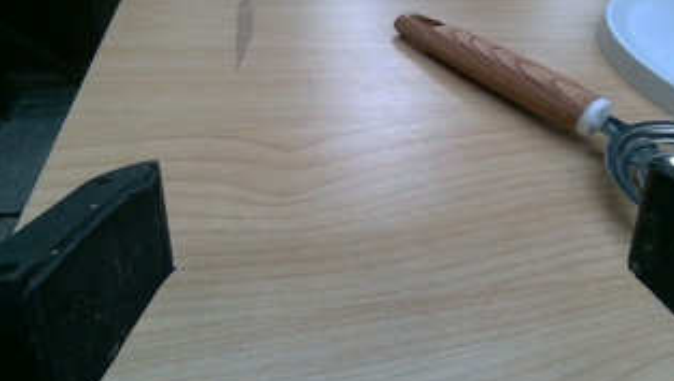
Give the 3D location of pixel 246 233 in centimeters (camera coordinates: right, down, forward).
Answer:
(-3.0, 1.4, 15.8)

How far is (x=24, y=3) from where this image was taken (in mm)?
1193

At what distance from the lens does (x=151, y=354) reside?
5.03 inches

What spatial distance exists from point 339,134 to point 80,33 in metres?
1.322

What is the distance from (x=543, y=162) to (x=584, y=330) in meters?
0.075

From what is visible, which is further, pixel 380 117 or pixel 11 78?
pixel 11 78

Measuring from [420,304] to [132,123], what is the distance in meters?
0.139

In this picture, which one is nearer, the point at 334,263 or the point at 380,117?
the point at 334,263

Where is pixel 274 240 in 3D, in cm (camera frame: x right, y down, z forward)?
(-2.0, 1.6, 15.6)

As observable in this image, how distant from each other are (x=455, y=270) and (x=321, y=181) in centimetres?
5.9

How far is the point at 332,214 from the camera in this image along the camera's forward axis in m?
0.165

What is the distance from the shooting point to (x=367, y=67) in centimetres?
23.7

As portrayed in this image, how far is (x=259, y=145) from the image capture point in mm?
190

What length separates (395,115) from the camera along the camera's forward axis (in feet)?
0.683

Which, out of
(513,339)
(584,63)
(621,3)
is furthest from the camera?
(621,3)

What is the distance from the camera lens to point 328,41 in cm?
25.5

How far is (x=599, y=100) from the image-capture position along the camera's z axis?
187 millimetres

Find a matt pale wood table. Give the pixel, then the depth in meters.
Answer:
(326, 179), 0.177 meters
